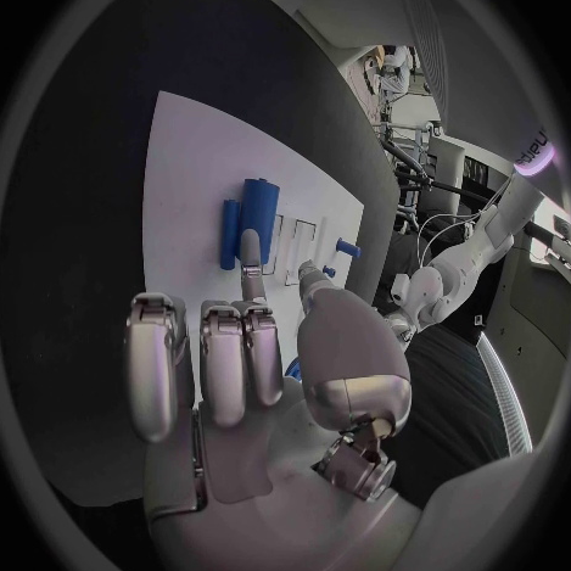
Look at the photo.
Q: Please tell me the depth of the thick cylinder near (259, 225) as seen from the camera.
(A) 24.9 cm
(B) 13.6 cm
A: (B) 13.6 cm
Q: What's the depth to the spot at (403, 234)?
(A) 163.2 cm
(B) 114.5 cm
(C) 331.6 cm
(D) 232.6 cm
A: (B) 114.5 cm
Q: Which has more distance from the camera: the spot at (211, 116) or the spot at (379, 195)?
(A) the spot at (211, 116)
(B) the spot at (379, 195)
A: (B) the spot at (379, 195)
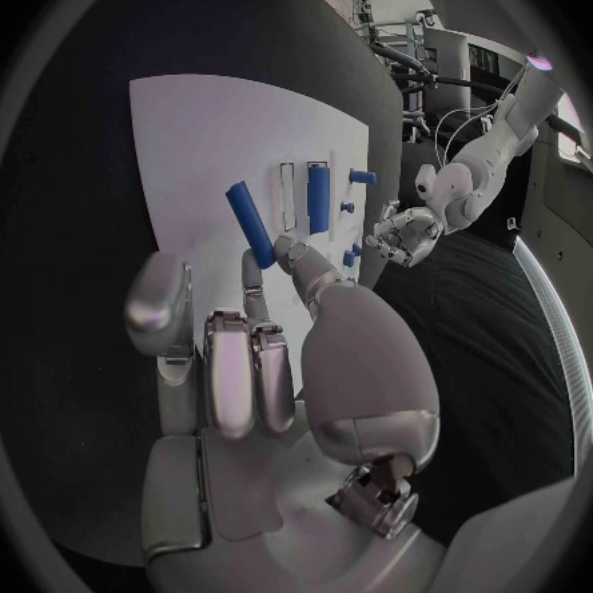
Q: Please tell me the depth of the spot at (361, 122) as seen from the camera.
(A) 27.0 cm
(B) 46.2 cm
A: (A) 27.0 cm
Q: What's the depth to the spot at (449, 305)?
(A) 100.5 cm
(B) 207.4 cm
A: (A) 100.5 cm
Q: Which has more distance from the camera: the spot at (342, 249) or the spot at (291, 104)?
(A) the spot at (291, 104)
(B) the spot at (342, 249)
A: (B) the spot at (342, 249)
